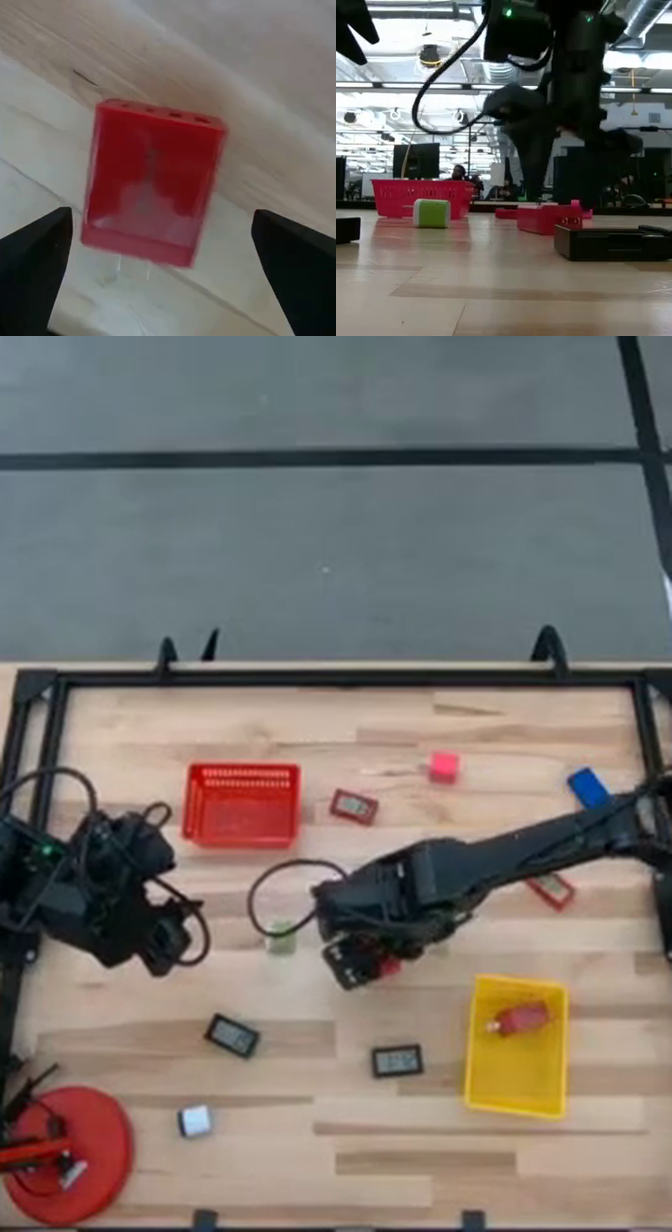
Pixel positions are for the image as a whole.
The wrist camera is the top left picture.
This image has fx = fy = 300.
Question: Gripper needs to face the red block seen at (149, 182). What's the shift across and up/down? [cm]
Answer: left 0.6 cm; up 1.5 cm

